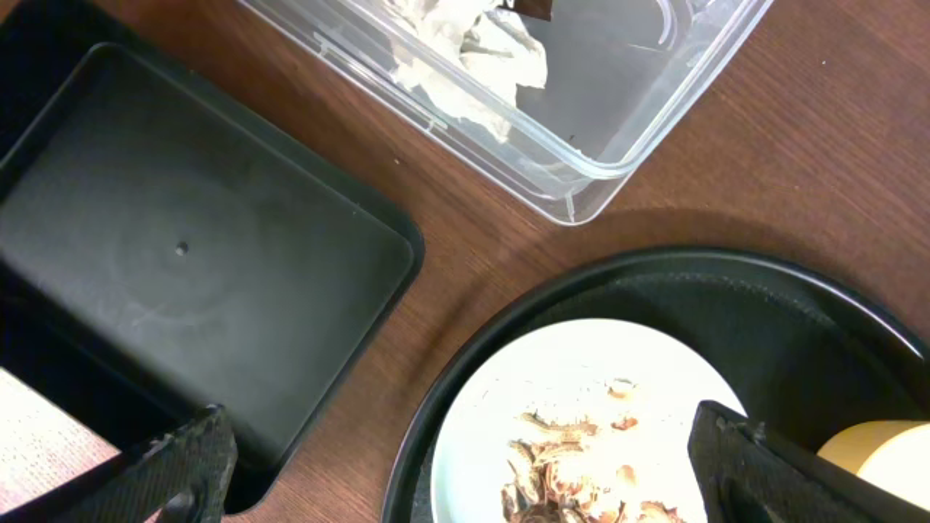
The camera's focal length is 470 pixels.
[request] Is the round black tray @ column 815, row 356 at a distance of less than 60cm from the tips of the gripper fingers? Answer in JSON.
[reply] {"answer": true}
